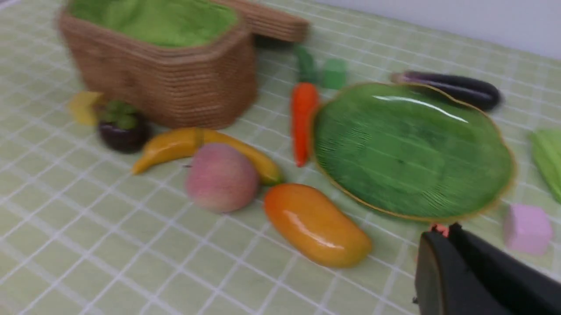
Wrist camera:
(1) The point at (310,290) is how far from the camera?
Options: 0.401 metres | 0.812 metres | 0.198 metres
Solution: 0.401 metres
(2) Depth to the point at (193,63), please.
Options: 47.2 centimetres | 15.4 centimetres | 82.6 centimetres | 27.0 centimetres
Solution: 47.2 centimetres
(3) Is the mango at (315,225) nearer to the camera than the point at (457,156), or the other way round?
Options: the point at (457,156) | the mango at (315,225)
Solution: the mango at (315,225)
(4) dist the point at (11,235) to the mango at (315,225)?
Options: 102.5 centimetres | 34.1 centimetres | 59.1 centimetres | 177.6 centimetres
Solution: 34.1 centimetres
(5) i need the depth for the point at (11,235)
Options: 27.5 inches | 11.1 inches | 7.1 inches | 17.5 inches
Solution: 17.5 inches
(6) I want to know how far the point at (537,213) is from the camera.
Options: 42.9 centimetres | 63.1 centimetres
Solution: 42.9 centimetres
